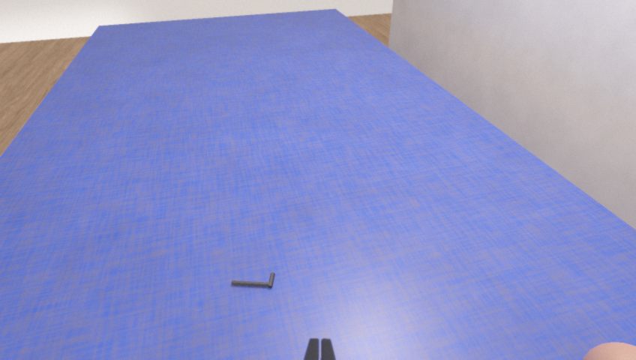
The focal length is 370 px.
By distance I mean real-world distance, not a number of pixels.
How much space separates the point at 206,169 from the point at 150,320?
0.182m

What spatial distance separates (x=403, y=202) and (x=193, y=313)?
21.0 centimetres

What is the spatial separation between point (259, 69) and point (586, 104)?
0.513m

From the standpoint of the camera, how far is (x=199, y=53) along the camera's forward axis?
71.1 centimetres

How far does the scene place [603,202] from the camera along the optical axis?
0.535m

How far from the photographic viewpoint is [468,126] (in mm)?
476

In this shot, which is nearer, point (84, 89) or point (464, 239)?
point (464, 239)

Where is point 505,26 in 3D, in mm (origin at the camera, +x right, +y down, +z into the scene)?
(337, -276, 659)

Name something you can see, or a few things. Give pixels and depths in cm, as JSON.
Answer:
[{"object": "hex key", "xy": [256, 283], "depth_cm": 27.8}]

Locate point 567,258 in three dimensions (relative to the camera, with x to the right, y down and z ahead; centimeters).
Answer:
(20.4, 6.4, 30.0)

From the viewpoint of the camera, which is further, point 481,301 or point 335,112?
point 335,112

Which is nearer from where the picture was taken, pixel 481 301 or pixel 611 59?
pixel 481 301

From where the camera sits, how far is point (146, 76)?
0.620 metres

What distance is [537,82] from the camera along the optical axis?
612 millimetres

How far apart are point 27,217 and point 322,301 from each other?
29.0 cm

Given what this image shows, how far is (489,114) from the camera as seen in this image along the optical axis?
0.737 meters

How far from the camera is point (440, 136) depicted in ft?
1.493

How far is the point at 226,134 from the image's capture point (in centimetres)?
46.3
